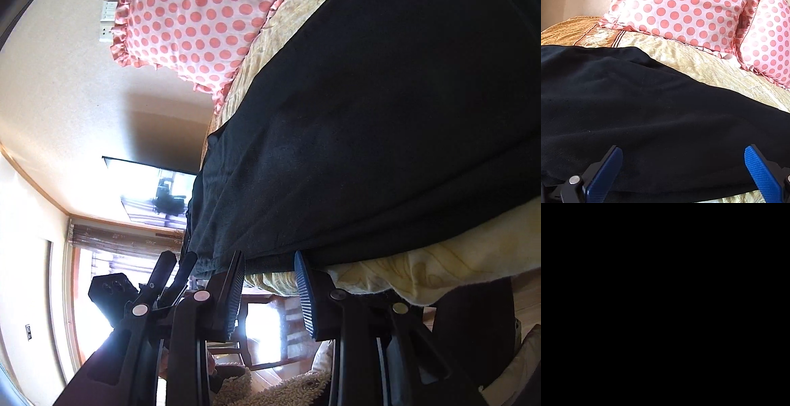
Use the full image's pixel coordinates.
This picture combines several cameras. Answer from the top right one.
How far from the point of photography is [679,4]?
430mm

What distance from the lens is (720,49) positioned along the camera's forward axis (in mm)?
512

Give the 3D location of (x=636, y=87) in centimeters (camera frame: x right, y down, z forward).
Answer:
(-4.3, -2.0, 22.6)

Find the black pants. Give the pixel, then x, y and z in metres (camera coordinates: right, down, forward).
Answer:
(639, 116), at (-0.032, 0.018, 0.191)

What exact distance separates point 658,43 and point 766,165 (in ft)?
1.381

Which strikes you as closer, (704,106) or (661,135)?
(661,135)

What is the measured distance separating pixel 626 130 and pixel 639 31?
0.411 metres

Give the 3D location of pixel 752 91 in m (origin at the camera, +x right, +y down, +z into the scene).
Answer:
(0.249, -0.029, 0.396)

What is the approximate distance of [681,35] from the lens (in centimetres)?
47.9

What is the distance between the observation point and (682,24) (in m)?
0.461

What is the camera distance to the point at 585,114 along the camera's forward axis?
162mm

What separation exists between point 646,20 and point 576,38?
0.226m

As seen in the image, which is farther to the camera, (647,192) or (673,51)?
(673,51)

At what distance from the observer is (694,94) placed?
25.8 cm

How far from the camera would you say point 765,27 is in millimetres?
474

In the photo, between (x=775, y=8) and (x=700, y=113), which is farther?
(x=775, y=8)

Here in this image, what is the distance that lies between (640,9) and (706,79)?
31.0 centimetres

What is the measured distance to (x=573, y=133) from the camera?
0.461 feet
